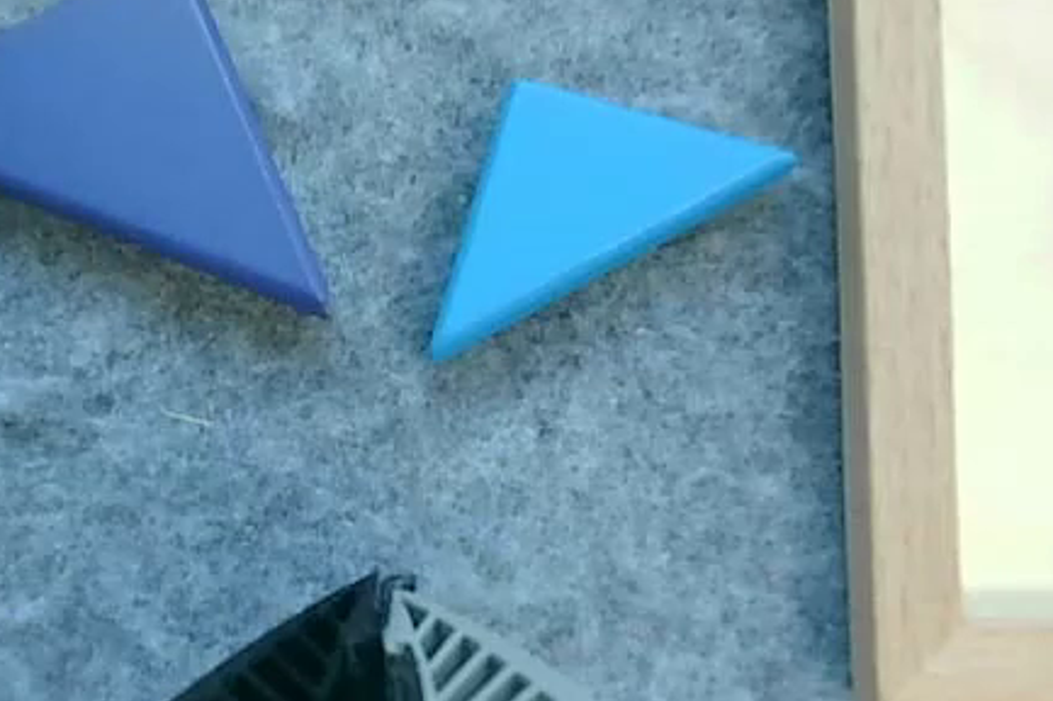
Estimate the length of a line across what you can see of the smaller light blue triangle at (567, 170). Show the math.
True size: about 2.4 cm
Endpoints: (521, 81), (618, 267)
Size in the image = sqrt((618 - 521)^2 + (267 - 81)^2) = 210 px
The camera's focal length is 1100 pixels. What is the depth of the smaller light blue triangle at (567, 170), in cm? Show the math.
Depth = focal length * true size / size in the image = 1100 * 2.4 / 210 = 12.6 cm
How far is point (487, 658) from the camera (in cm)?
10.8
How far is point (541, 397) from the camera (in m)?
0.133
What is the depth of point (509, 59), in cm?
13.7
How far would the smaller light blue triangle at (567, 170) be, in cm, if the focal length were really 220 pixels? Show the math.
Depth = focal length * true size / size in the image = 220 * 2.4 / 210 = 2.5 cm
